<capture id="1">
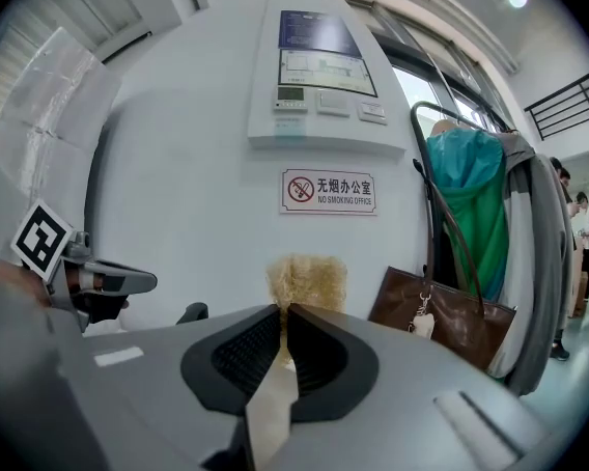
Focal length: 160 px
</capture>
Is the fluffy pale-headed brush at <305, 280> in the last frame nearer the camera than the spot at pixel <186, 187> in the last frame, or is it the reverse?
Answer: the fluffy pale-headed brush at <305, 280> in the last frame
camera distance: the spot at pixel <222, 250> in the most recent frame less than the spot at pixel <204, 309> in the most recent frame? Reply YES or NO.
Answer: NO
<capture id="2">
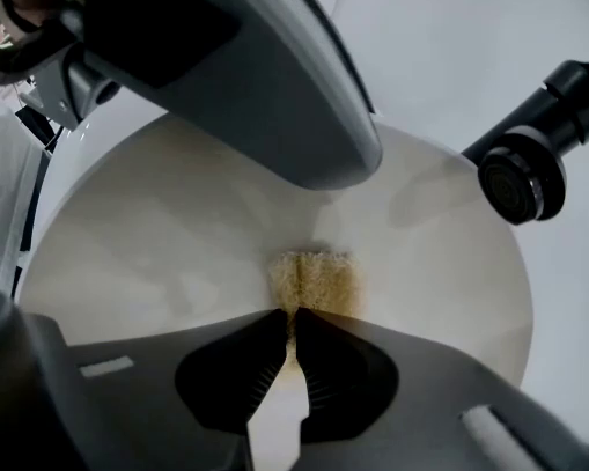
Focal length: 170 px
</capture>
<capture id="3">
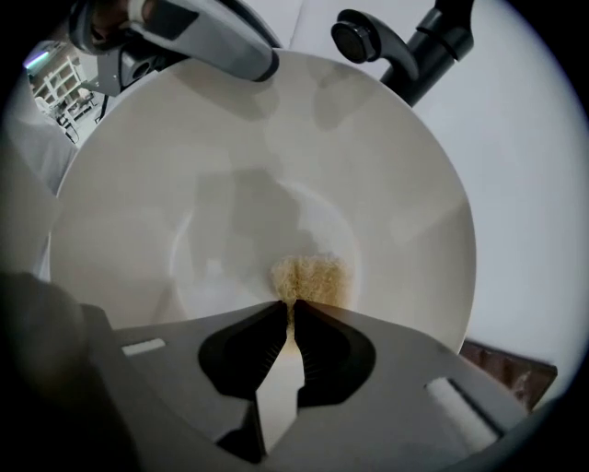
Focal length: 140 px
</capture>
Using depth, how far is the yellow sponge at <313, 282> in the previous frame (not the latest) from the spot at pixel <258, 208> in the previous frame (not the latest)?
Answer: 6.3 cm
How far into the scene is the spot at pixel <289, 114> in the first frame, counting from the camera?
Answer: 32.5 cm
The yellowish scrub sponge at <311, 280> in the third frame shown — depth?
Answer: 11.9 cm
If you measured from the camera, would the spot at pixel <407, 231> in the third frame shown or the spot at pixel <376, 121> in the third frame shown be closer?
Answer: the spot at pixel <376, 121> in the third frame shown
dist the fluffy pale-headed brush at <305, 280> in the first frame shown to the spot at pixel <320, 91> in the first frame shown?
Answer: 47.6 cm
